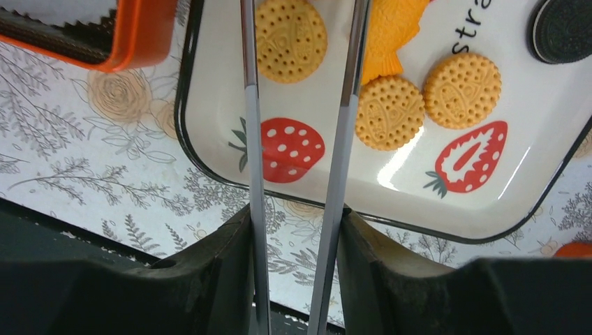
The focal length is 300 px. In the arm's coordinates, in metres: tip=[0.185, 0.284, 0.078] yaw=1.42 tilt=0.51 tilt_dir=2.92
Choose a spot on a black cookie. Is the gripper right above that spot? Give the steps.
Black cookie: pixel (560, 27)
Spot straight below the gripper: (294, 161)
Error right in the image ~ 0.160 m
Error up in the image ~ 0.085 m
Image right, in the arm's axes = (cos(yaw), sin(yaw)) = (cos(1.42), sin(1.42)) = (0.150, 0.989)
Image up, in the arm's axes = (-sin(yaw), cos(yaw)) = (-0.989, 0.150)
Move = error right * image right + error up * image up = 0.160 * (0.150, 0.989) + 0.085 * (-0.989, 0.150) = (-0.060, 0.171) m
Goal = tip + move = (0.185, 0.284) + (-0.060, 0.171) = (0.125, 0.455) m
Distance to move = sqrt((-0.060)**2 + 0.171**2) = 0.181 m
Lined up (within 0.02 m)? 0.181 >= 0.02, so no
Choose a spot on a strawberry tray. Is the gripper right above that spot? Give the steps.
Strawberry tray: pixel (500, 160)
Spot straight below the gripper: (294, 161)
Error right in the image ~ 0.153 m
Error up in the image ~ -0.003 m
Image right, in the arm's axes = (cos(yaw), sin(yaw)) = (cos(1.42), sin(1.42)) = (0.150, 0.989)
Image up, in the arm's axes = (-sin(yaw), cos(yaw)) = (-0.989, 0.150)
Move = error right * image right + error up * image up = 0.153 * (0.150, 0.989) + (-0.003) * (-0.989, 0.150) = (0.026, 0.151) m
Goal = tip + move = (0.185, 0.284) + (0.026, 0.151) = (0.211, 0.435) m
Distance to move = sqrt(0.026**2 + 0.151**2) = 0.153 m
Lined up (within 0.02 m)? 0.153 >= 0.02, so no
